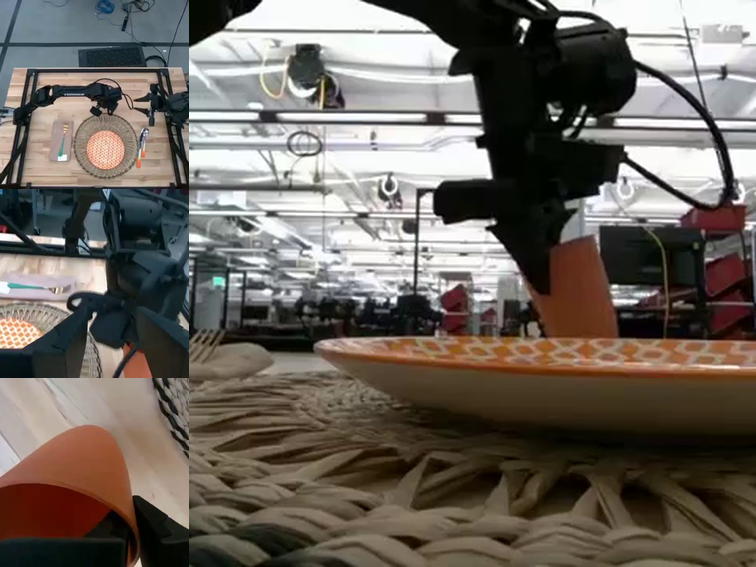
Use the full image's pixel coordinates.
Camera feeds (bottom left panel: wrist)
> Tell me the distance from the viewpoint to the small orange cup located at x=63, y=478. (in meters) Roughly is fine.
0.07 meters
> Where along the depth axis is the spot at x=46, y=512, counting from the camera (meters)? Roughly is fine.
0.13 meters
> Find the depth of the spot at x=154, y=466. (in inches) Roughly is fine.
6 inches
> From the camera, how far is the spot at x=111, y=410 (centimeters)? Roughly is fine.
17 centimeters
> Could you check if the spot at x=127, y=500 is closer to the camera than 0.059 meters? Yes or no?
no
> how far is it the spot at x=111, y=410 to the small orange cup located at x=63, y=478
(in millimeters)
118 millimeters
